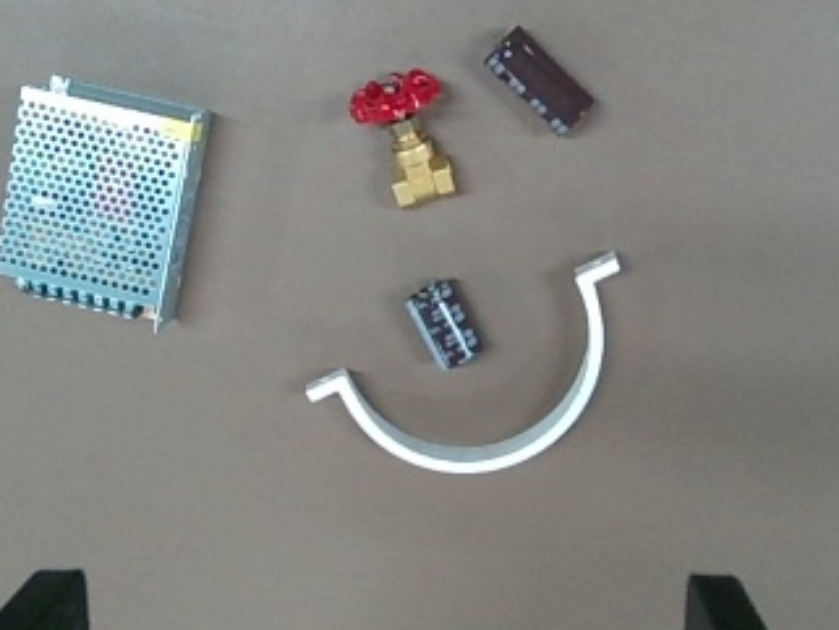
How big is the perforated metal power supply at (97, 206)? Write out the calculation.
True span ≈ 12.4 cm
Opposite edges: (80, 303), (118, 92)
Span in pixels = sqrt((118 - 80)^2 + (303 - 92)^2) = 214 px
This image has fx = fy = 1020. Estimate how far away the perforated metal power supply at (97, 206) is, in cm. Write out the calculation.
Distance = focal length * true span / span in pixels = 1020 * 12.4 / 214 = 59.1 cm
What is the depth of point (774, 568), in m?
0.630
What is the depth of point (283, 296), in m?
0.614
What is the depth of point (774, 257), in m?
0.600
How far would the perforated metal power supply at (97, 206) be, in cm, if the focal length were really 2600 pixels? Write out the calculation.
Distance = focal length * true span / span in pixels = 2600 * 12.4 / 214 = 150.7 cm
